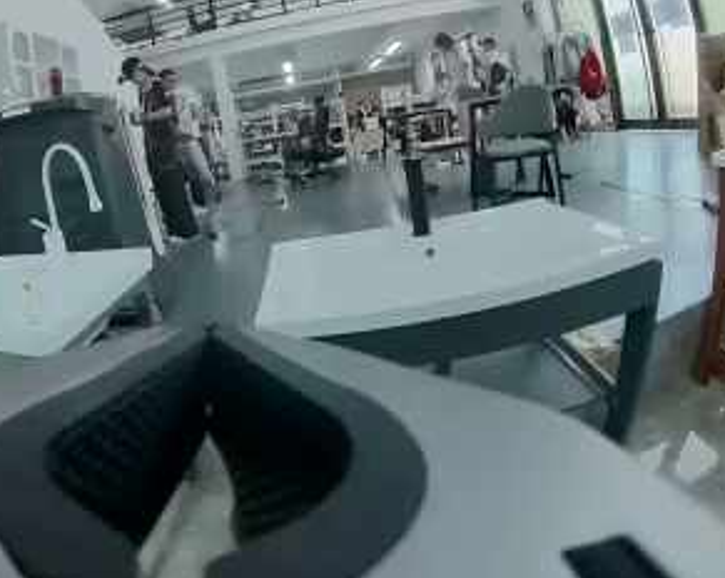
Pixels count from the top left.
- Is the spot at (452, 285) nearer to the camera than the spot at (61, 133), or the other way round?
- Looking at the spot at (61, 133) and the spot at (452, 285), what sits nearer the lens is the spot at (452, 285).
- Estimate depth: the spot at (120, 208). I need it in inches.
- The distance from the camera to the spot at (120, 208) is 47.0in.
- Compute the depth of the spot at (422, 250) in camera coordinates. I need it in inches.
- Measured from the camera, the spot at (422, 250) is 32.8in away.
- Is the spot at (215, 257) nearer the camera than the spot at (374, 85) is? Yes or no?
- yes
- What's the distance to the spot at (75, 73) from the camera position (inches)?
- Measured from the camera, the spot at (75, 73) is 84.0in away.
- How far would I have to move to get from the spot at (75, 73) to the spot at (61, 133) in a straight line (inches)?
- The real-world distance between the spot at (75, 73) and the spot at (61, 133) is approximately 84.6in.
